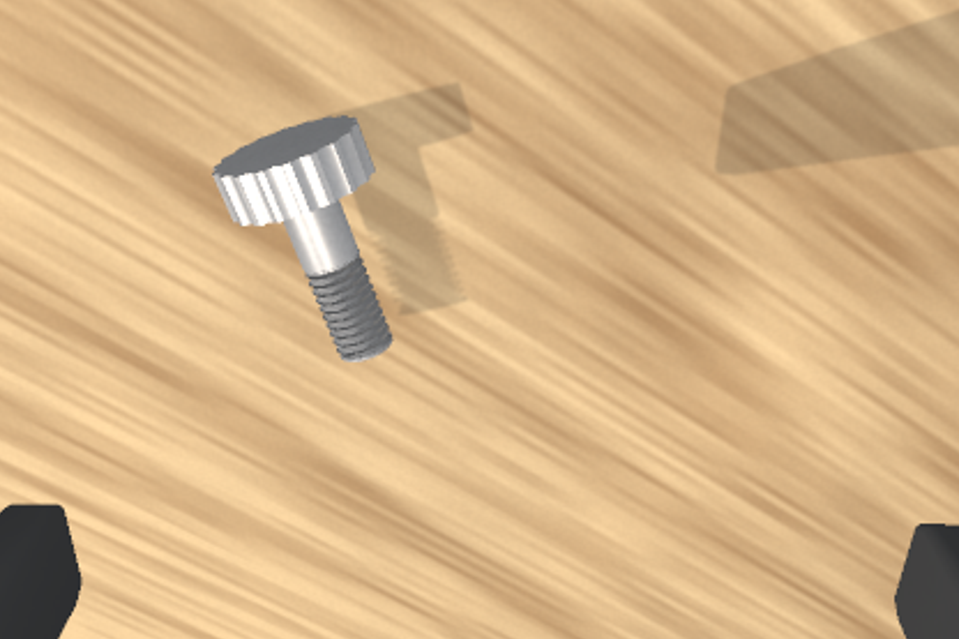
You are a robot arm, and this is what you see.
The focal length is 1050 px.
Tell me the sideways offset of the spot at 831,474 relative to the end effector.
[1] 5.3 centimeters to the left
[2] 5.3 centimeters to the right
2

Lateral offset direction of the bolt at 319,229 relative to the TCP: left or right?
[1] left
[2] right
1

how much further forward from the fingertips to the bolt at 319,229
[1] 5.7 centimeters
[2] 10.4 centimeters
1

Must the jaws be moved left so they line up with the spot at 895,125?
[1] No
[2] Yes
1

